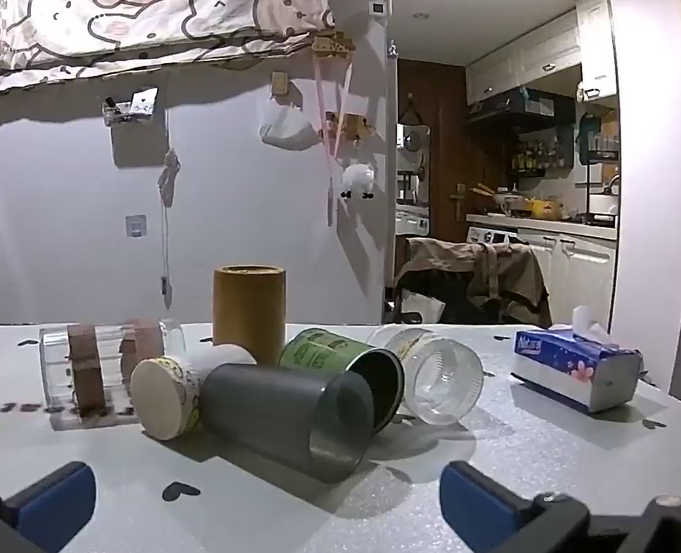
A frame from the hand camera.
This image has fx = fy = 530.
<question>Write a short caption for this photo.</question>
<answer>Assorted cylindrical containers lie and stand on a white table, with a kitchen in the background.</answer>
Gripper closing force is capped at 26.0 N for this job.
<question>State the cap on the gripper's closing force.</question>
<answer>26.0 N</answer>
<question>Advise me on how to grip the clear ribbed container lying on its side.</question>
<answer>Grip its sides gently; it may roll.</answer>
<question>Can you tell if the tall tan cylinder at (250, 310) is closer to the camera than the grey cup at (286, 421)? Format: JSON</question>
<answer>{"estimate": false}</answer>
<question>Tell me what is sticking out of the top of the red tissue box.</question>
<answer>The box is blue and white; a white tissue sticks out.</answer>
